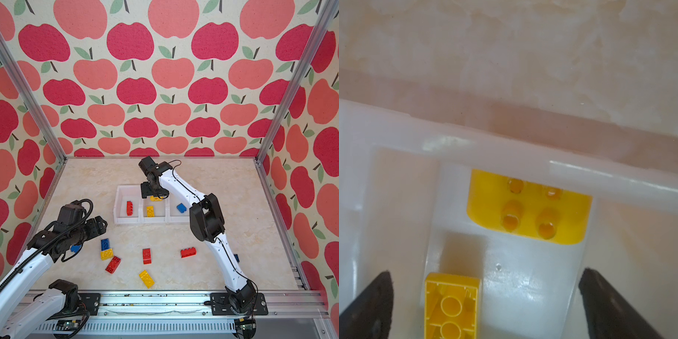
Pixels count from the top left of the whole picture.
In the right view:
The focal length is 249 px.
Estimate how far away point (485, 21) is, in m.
0.144
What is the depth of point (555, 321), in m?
0.164
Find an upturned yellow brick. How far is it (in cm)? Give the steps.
Position in the image: (450, 318)
Opposite edges: (424, 323), (477, 324)
Size in the image = sqrt((477 - 424)**2 + (324 - 323)**2) = 53 px
Actual size ~ 3.2 cm
Distance from the camera = focal length * actual size / size in the image = 249 * 3.2 / 53 = 15.0 cm
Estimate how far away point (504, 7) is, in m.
0.142
